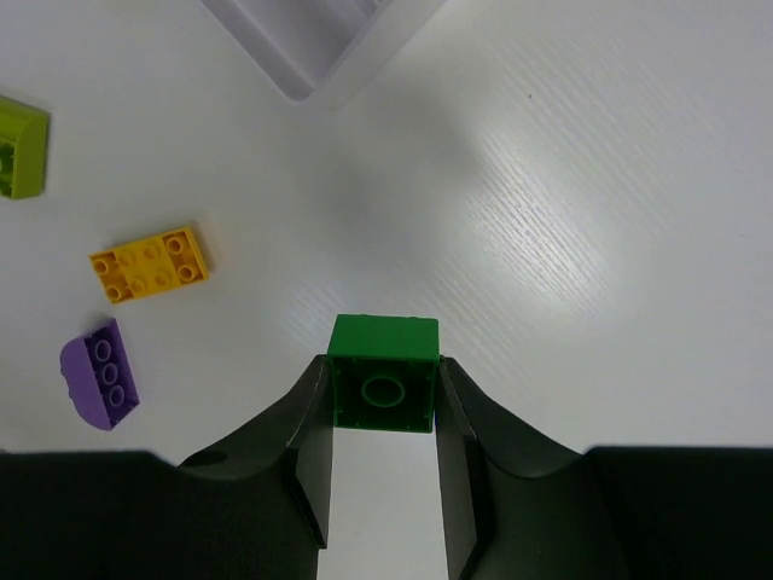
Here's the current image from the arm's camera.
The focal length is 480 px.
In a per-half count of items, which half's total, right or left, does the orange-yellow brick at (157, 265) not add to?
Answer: Right.
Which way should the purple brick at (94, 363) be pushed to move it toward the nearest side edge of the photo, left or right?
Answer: Left.
